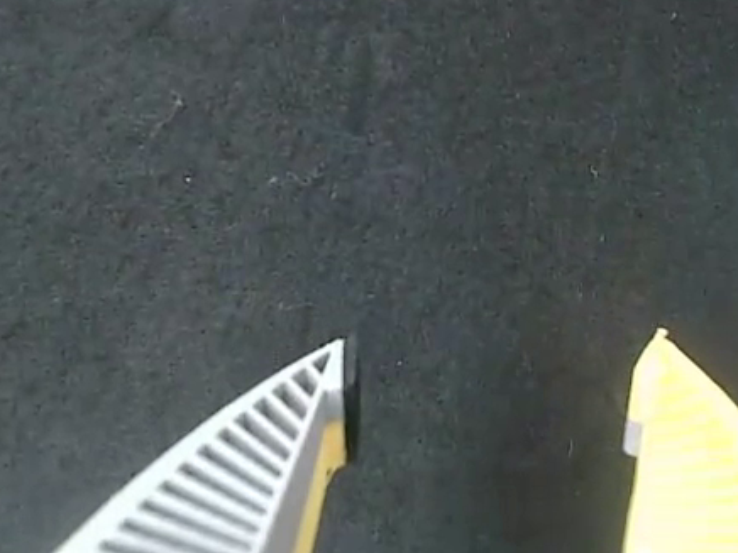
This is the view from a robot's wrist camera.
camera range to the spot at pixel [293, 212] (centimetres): 21
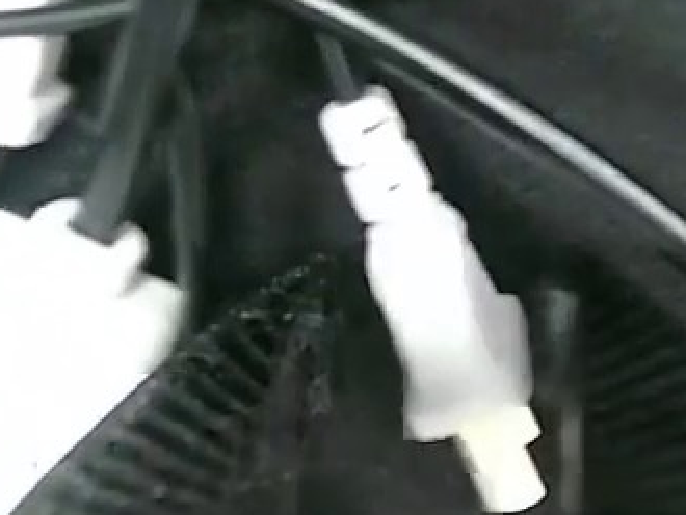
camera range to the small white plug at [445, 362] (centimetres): 11
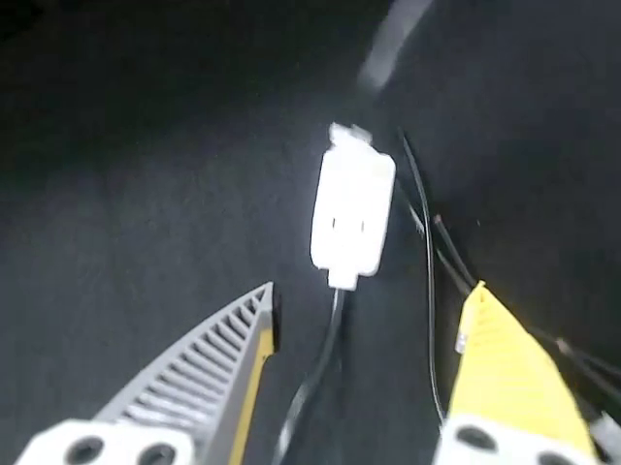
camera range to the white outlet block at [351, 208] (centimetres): 16
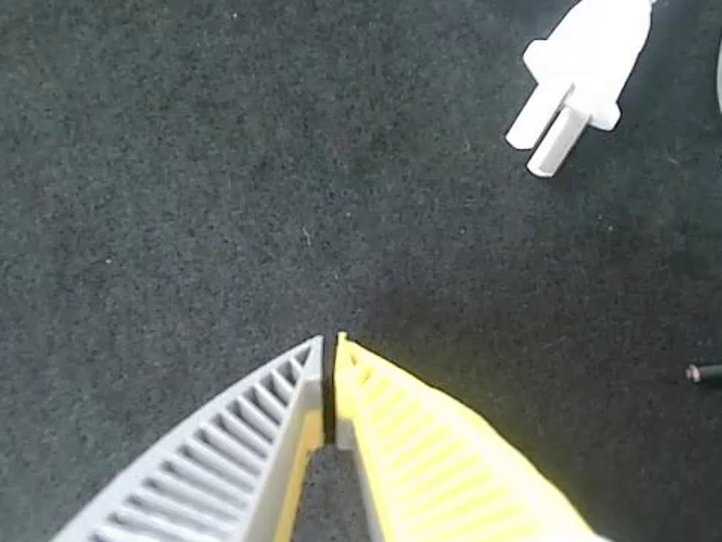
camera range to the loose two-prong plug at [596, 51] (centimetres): 13
